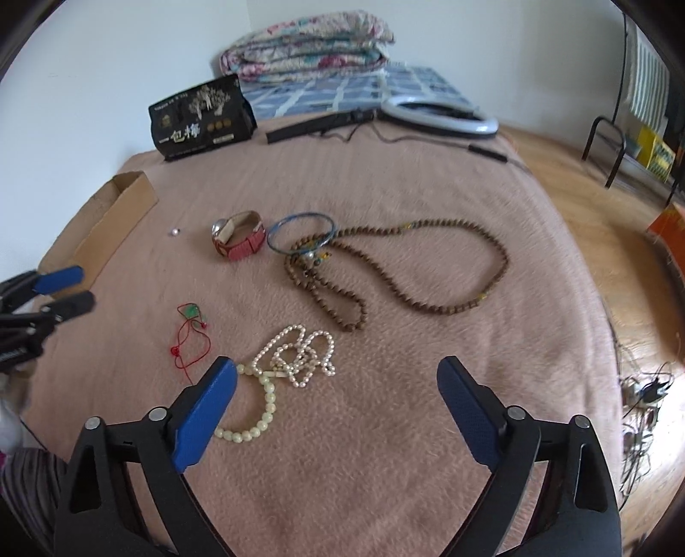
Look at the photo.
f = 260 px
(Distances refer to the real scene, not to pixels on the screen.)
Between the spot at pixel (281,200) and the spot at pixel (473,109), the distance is 506 mm.
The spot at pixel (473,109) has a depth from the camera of 445 mm.
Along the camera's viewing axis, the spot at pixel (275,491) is 131 mm out.
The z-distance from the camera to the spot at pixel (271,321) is 208 mm.
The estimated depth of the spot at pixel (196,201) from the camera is 337 mm.
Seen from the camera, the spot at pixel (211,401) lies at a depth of 82 mm.
